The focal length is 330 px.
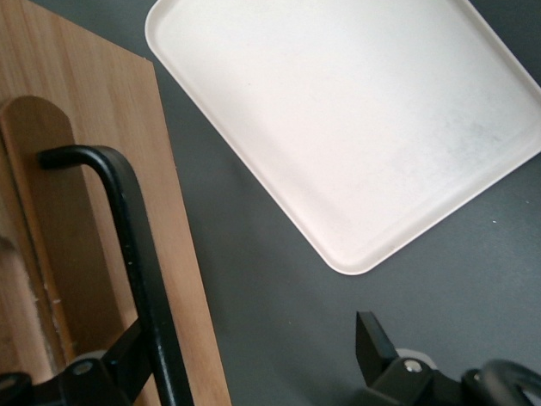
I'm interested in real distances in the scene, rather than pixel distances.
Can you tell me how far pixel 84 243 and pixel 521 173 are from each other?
0.383 m

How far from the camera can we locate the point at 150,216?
0.663 ft

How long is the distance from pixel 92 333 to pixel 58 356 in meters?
0.016

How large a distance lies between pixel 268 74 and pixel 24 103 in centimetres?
27.2

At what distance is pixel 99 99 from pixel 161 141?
0.063 m

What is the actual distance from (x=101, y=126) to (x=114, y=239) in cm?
6.1

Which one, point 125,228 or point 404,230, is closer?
point 125,228

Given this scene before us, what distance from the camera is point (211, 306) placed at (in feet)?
1.413

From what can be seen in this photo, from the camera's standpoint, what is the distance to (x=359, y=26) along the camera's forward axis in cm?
33.6

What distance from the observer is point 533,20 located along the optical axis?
303mm

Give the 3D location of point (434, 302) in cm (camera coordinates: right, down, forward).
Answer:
(18.5, 11.2, 36.7)

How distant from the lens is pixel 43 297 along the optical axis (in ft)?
0.402

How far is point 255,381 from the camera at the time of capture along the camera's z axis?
43.5 cm

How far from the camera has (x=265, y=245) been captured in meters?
0.400

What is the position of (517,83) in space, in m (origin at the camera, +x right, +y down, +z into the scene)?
(0.239, -0.116, 0.314)

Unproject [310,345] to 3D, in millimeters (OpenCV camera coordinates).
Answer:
(50, 177, 409)

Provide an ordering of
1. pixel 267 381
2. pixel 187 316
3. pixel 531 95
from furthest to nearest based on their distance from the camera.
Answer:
pixel 267 381
pixel 531 95
pixel 187 316

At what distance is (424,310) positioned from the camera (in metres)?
0.372

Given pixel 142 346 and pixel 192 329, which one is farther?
pixel 192 329

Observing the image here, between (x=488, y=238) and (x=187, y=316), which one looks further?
(x=488, y=238)

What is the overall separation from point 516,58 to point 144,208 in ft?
1.197

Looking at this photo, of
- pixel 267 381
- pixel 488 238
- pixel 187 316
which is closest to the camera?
pixel 187 316

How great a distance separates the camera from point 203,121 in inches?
15.34
